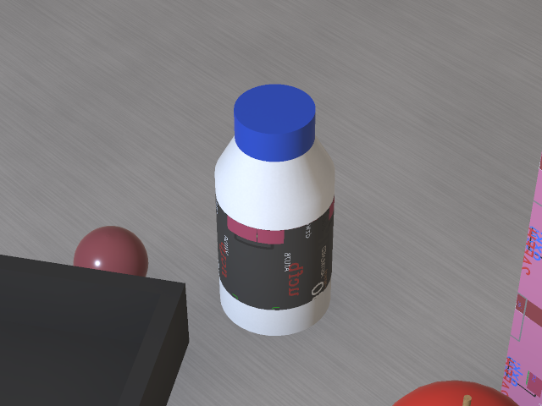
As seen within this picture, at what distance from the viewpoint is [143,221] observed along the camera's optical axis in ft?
1.912

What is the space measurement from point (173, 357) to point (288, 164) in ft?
0.288

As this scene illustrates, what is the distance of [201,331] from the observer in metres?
0.533

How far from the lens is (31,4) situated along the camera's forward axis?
0.712 m

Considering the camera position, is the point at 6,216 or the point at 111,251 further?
the point at 6,216

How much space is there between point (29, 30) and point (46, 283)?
222 millimetres

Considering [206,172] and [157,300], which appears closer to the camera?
[157,300]

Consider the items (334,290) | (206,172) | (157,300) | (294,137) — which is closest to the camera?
(294,137)

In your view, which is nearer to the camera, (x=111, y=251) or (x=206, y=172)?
(x=111, y=251)

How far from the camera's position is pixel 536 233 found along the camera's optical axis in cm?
42.2

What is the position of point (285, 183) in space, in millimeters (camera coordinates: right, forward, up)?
(5, 484, 7)

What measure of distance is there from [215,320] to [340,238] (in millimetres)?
72

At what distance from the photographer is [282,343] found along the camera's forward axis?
0.528 m

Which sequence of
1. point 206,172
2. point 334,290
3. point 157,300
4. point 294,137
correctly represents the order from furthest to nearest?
point 206,172 → point 334,290 → point 157,300 → point 294,137

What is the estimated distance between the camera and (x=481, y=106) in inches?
25.31

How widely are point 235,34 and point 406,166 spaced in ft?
0.442

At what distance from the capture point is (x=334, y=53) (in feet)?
2.221

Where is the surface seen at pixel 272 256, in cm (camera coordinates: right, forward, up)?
(0.0, 50.2, -2.0)

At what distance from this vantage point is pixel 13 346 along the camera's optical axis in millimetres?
524

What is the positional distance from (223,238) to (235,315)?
38 mm

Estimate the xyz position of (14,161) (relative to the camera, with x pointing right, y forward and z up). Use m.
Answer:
(-0.119, 0.614, 0.019)

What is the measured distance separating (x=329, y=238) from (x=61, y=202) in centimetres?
14.1

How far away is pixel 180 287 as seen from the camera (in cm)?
50.5
